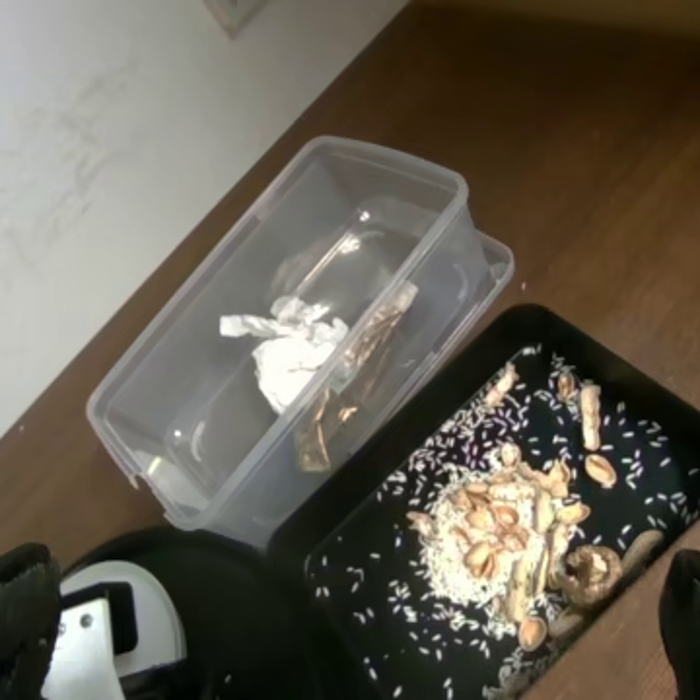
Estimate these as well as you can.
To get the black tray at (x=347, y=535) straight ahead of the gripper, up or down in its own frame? Down
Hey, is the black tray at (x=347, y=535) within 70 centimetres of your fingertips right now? Yes
